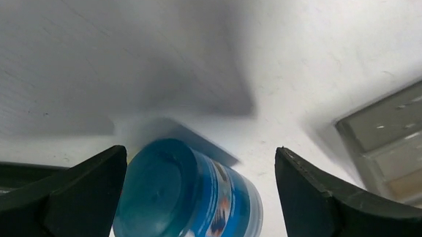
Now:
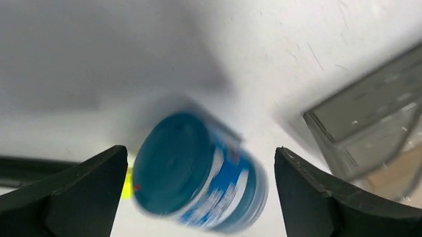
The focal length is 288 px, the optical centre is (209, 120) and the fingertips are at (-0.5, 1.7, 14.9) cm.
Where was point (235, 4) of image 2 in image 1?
out of view
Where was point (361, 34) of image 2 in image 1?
[421, 36]
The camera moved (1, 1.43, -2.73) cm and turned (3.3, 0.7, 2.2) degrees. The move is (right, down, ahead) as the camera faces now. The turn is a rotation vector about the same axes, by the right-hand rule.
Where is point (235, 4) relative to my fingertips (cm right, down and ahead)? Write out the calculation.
Same point in image 1: out of view, so can't triangulate
Depth by eye ≈ 14.0 cm
Right of the camera = (x − centre x) × depth ÷ focal length = (235 − 209) × 14.0 ÷ 288 = 1.3 cm
Down from the camera = (y − centre y) × depth ÷ focal length = (4 − 120) × 14.0 ÷ 288 = -5.6 cm
Offset = (right, down, depth) − fingertips = (1.3, -5.6, 14.0) − (-0.5, 1.7, 14.9) = (1.8, -7.3, -0.9) cm
Between the fingers? no
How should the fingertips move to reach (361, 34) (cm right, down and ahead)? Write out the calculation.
Same point in image 1: (421, 36)
Lens distortion: small
Corrected for the turn = (421, 36) rotated by (-3.3, -0.7, -2.2) degrees = (409, 47)
Parallax in x = 409 − 361 = 48 px
Pixels from centre = 409 − 209 = 200 px
Depth = (focal length × move right − pixels from centre × move ahead) ÷ parallax = (288 × 1 − 200 × (-2.73)) ÷ 48 = (288 − (-546)) ÷ 48 = 834 ÷ 48 = 17.4 cm
Right of the camera = (x − centre x) × depth ÷ focal length = (361 − 209) × 17.4 ÷ 288 = 9.2 cm
Down from the camera = (y − centre y) × depth ÷ focal length = (34 − 120) × 17.4 ÷ 288 = -5.2 cm
Offset = (right, down, depth) − fingertips = (9.2, -5.2, 17.4) − (-0.5, 1.7, 14.9) = (9.7, -6.9, 2.5) cm
Between the fingers? no
